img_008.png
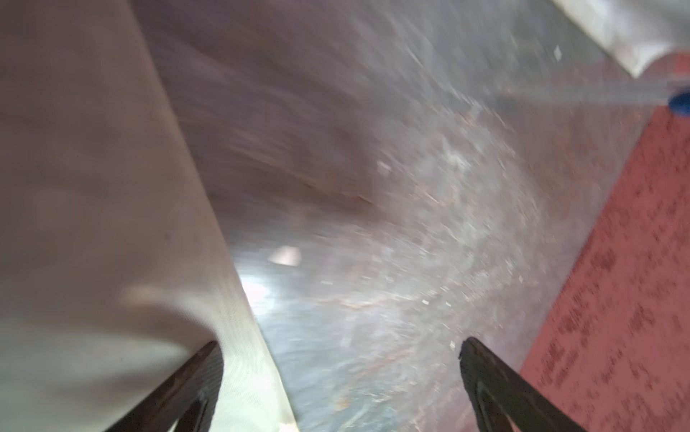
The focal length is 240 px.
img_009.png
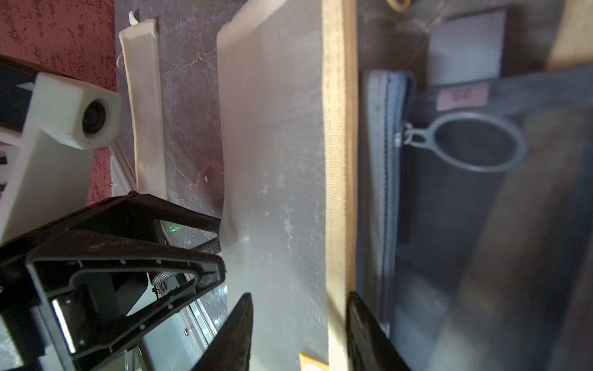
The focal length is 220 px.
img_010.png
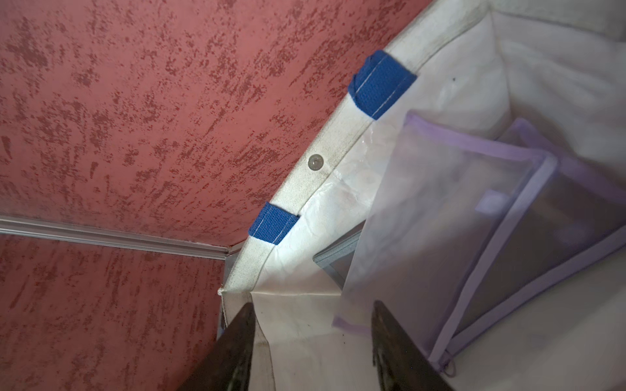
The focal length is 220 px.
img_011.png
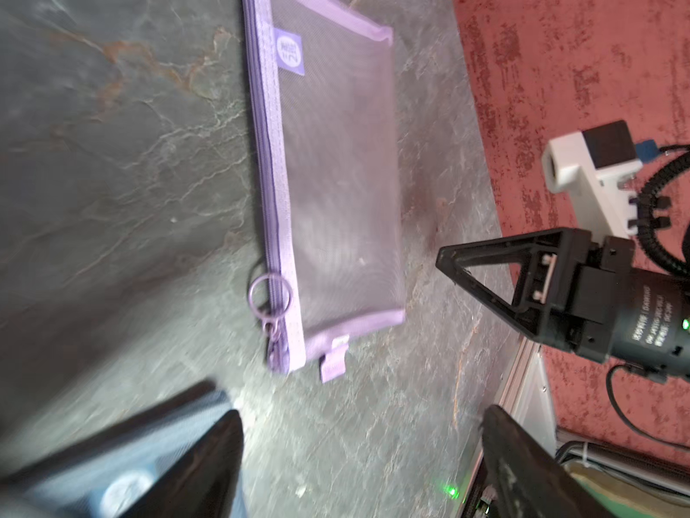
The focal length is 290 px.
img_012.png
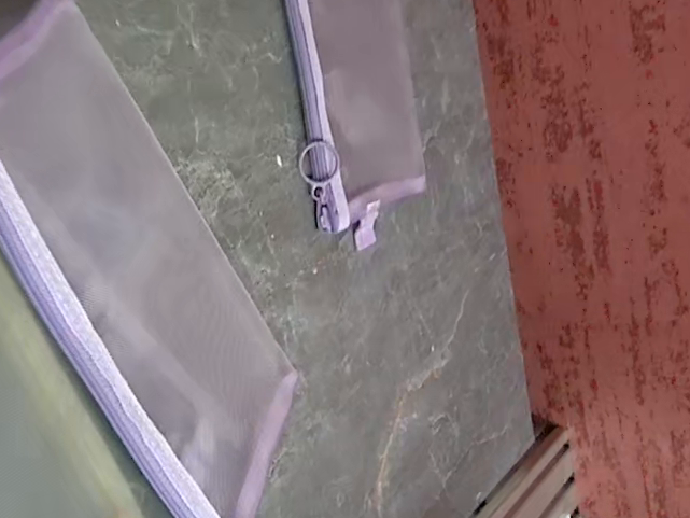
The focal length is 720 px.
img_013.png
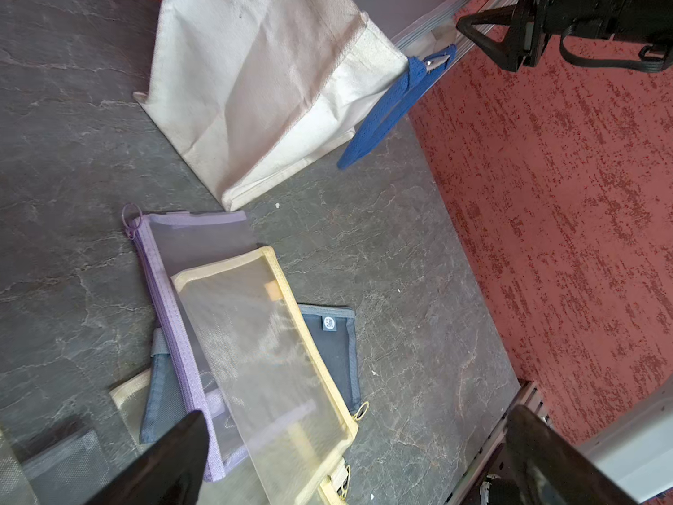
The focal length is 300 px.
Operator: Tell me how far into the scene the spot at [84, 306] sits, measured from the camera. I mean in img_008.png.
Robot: About 0.068m from the camera.
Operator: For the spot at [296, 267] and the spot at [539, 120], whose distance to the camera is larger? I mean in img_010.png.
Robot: That would be the spot at [296, 267].
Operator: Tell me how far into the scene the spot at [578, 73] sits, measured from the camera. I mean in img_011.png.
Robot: Its depth is about 0.327m.
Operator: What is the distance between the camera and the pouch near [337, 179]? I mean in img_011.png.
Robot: I'd say 0.203m.
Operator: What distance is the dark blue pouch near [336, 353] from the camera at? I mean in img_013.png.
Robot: About 0.383m.
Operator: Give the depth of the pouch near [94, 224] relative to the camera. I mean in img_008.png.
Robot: It's about 0.064m away.
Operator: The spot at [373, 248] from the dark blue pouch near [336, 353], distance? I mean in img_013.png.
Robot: The distance is about 0.177m.
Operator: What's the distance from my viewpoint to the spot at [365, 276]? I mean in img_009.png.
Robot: 0.099m.
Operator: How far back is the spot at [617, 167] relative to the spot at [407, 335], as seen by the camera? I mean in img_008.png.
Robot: The spot at [617, 167] sits 0.244m further back.
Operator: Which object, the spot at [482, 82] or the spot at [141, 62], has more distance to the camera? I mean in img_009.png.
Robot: My answer is the spot at [141, 62].
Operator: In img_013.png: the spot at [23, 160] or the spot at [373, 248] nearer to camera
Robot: The spot at [23, 160] is closer to the camera.
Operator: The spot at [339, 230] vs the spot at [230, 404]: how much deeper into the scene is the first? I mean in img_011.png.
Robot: The gap is 0.062m.
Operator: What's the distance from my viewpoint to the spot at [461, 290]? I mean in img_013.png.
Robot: About 0.610m from the camera.
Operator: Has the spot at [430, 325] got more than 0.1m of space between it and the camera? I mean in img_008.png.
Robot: yes
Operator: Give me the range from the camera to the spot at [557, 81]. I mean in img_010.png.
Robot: The camera is 0.132m from the spot at [557, 81].
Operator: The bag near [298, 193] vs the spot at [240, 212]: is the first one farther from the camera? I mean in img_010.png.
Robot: no
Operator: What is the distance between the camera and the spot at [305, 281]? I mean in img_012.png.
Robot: It's about 0.421m away.
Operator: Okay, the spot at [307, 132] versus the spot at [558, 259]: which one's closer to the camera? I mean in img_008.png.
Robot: The closer one is the spot at [307, 132].
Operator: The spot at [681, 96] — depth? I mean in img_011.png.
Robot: The depth is 0.281m.
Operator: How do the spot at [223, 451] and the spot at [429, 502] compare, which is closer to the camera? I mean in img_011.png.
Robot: The spot at [223, 451] is nearer the lens.
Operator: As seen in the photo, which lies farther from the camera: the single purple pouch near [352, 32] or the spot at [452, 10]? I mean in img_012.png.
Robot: It's the spot at [452, 10].
